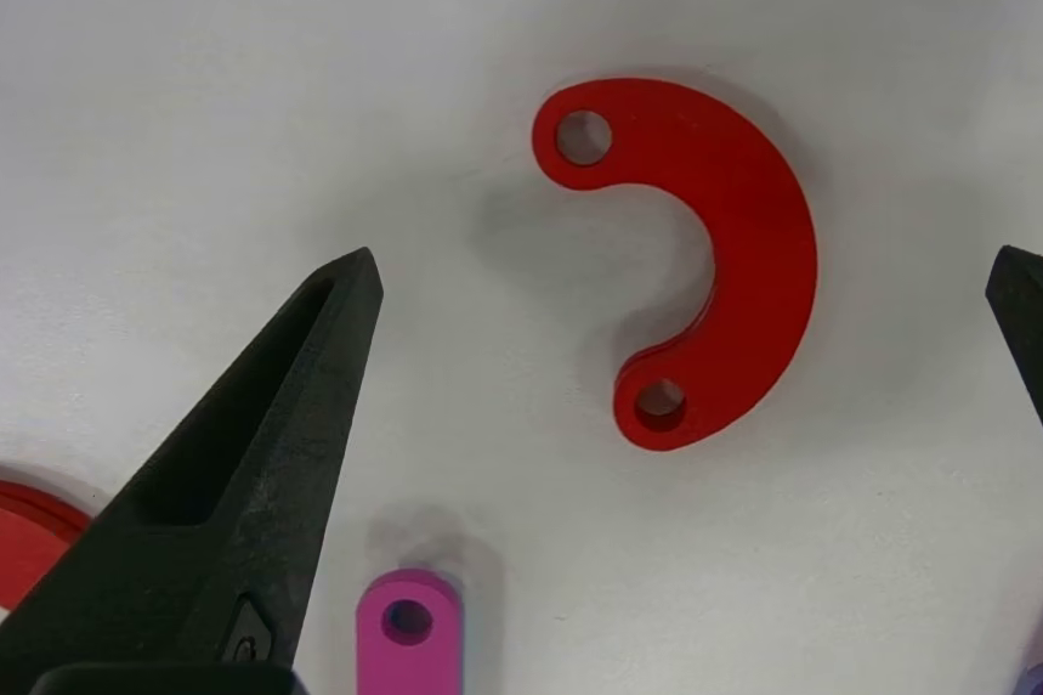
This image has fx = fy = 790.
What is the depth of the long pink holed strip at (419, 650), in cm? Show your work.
Actual size ~ 2.0 cm
Edges: (357, 650), (462, 650)
Size in the image = 462 - 357 = 105 px
Distance from the camera = focal length * actual size / size in the image = 790 * 2.0 / 105 = 15.0 cm
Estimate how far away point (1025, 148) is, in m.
0.15
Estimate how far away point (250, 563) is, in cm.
7.5
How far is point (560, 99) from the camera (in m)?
0.14
